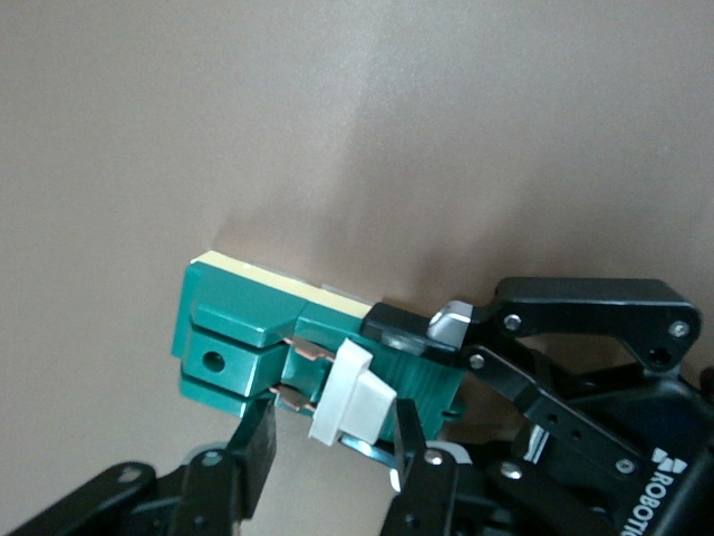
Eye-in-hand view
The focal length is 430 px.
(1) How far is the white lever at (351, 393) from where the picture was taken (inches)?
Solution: From the viewpoint of this photo, the white lever at (351, 393) is 6.2 inches away.
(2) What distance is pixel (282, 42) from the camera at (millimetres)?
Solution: Pixel (282, 42) is at a depth of 166 millimetres.
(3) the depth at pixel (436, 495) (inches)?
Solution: Pixel (436, 495) is at a depth of 3.7 inches.
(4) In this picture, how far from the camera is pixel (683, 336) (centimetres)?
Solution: From where the picture was taken, pixel (683, 336) is about 12.6 centimetres away.
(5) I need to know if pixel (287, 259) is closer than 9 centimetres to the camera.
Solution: No
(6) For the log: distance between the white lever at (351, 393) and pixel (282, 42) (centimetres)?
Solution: Going straight from the white lever at (351, 393) to pixel (282, 42) covers 13.6 centimetres.
